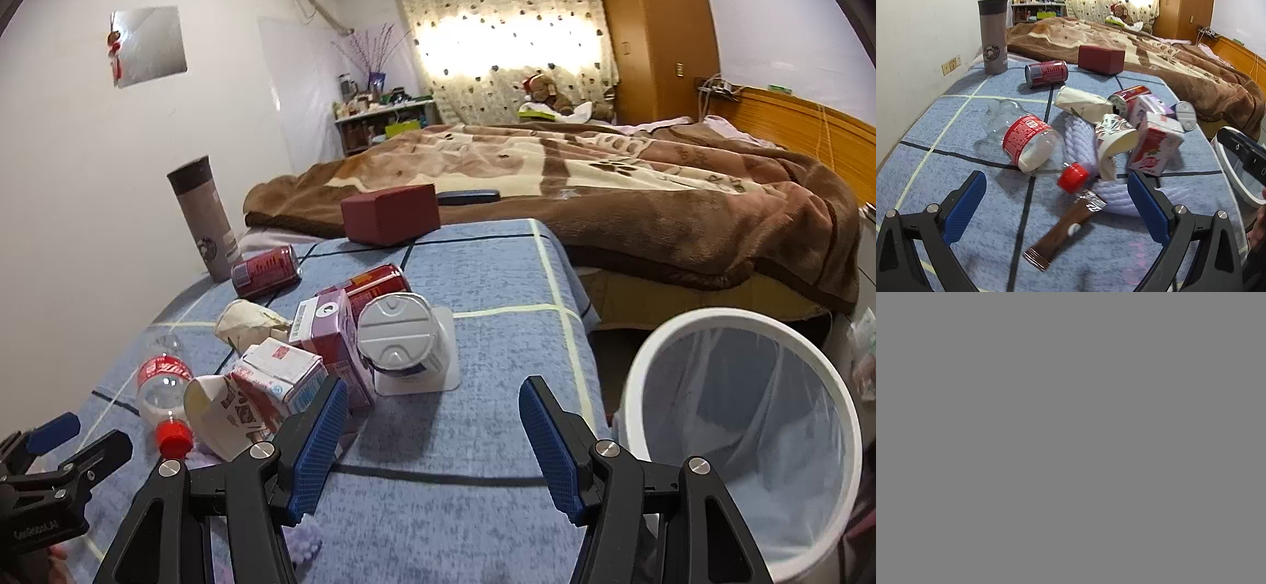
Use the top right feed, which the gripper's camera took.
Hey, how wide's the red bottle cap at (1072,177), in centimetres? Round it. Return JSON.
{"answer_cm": 3}

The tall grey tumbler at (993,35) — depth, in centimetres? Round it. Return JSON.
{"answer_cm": 35}

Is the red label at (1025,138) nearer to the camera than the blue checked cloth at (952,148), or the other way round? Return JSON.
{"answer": "red label"}

